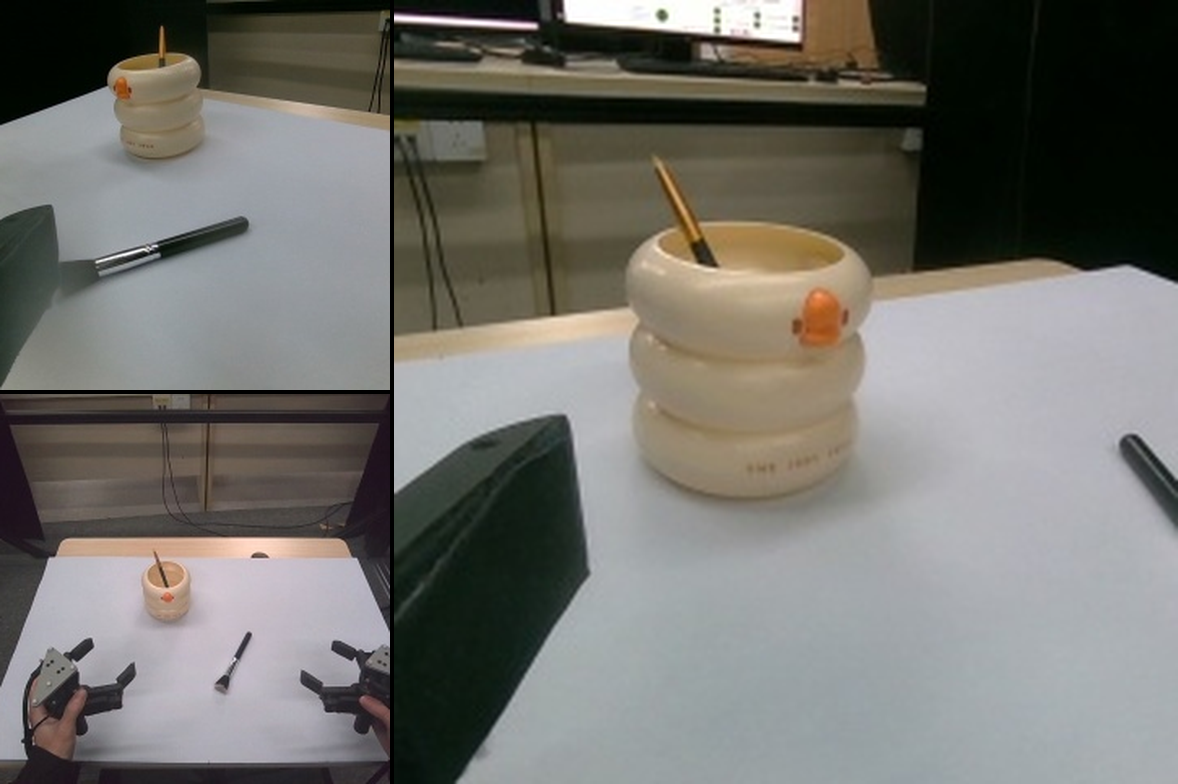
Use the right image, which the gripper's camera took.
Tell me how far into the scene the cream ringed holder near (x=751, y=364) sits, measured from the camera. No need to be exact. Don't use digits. Twenty-seven centimetres
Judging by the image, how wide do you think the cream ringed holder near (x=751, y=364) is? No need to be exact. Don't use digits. Ten centimetres
